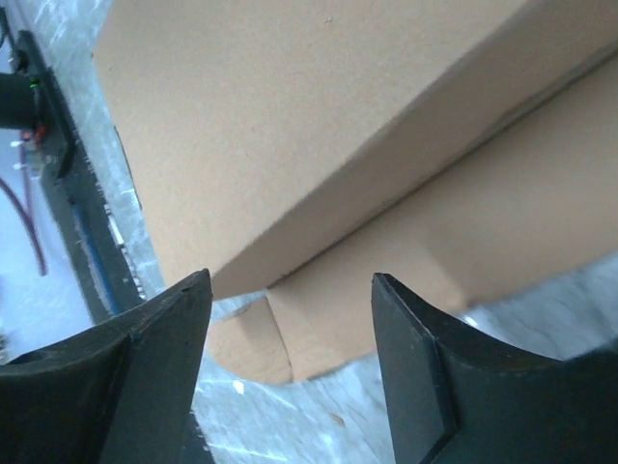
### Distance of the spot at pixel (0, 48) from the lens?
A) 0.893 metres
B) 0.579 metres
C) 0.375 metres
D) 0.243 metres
B)

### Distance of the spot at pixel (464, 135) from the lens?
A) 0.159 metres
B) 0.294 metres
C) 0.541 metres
A)

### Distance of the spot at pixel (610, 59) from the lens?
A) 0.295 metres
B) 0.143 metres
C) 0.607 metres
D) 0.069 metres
B)

